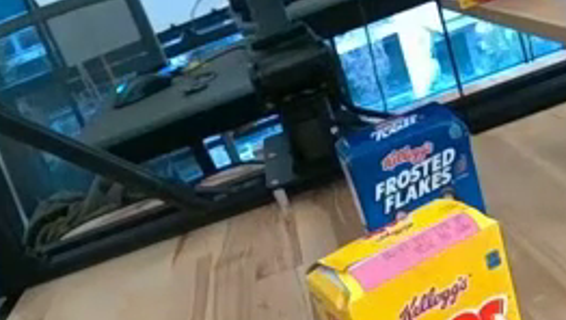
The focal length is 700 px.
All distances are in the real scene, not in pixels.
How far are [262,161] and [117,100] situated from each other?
1.877 ft

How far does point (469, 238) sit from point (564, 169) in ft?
1.174

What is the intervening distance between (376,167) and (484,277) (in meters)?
0.149

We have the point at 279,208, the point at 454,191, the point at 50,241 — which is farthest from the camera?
the point at 50,241

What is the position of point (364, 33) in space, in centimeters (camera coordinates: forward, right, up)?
(117.3, 13.3, 20.3)

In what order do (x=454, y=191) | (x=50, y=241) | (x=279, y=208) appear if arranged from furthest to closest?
(x=50, y=241) → (x=279, y=208) → (x=454, y=191)

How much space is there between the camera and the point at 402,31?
1.189 meters

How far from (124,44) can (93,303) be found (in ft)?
4.056

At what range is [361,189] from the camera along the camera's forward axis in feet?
1.377

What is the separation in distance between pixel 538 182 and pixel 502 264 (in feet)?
1.085

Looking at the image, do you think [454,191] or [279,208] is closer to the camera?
[454,191]

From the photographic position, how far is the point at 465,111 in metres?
0.778

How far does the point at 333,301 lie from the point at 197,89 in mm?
997

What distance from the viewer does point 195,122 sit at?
1.133 meters

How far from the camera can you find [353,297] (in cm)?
25.7

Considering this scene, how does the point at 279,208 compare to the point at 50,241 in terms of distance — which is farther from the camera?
the point at 50,241

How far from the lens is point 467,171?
1.391 feet

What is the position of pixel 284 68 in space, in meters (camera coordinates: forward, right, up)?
(0.711, 0.002, 0.089)

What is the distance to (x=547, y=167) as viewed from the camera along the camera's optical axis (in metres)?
0.605

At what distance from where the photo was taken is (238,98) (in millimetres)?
1127

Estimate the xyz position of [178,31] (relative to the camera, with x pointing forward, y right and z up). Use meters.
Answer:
(3.431, -0.491, 0.597)

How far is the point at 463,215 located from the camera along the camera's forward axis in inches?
11.03
